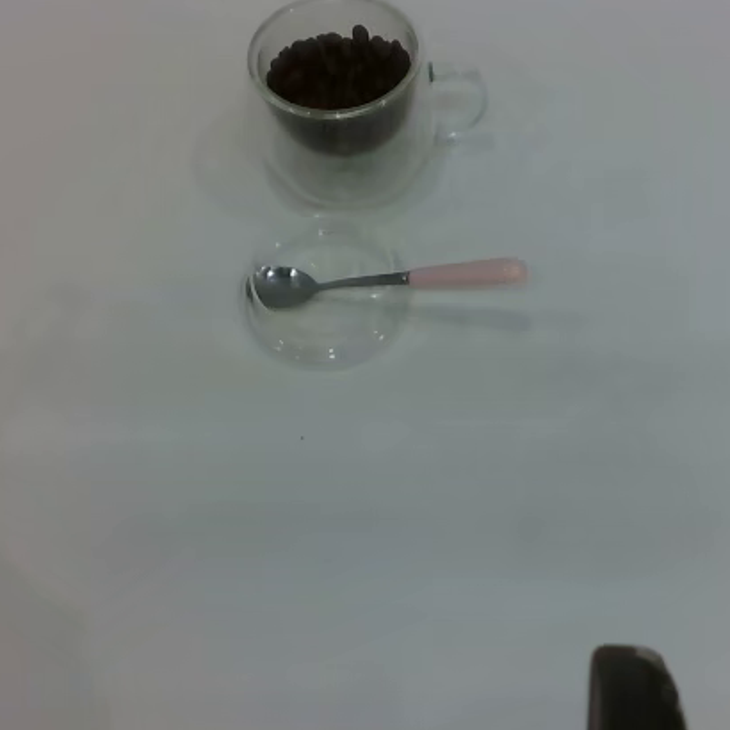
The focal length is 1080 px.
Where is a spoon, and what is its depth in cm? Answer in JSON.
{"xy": [283, 287], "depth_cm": 55.7}
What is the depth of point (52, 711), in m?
0.459
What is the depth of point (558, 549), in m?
0.484
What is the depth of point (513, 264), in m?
0.558
